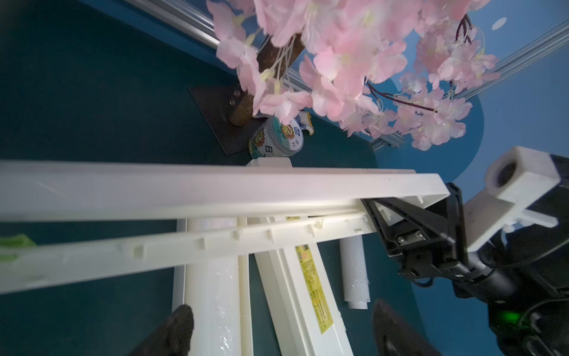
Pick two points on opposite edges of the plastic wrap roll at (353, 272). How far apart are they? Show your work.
Actual span ≈ 5.1 cm
Opposite edges: (342, 273), (366, 271)
Span in pixels = √((366 - 342)² + (273 - 271)²) = 24 px
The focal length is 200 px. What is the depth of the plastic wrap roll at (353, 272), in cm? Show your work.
Distance from the camera = focal length · actual span / span in pixels = 200 · 5.1 / 24 = 42.5 cm
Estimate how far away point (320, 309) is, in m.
0.29
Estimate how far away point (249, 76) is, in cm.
13.7
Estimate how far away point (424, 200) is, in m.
0.20
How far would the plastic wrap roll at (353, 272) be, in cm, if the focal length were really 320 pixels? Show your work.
Distance from the camera = focal length · actual span / span in pixels = 320 · 5.1 / 24 = 68.0 cm
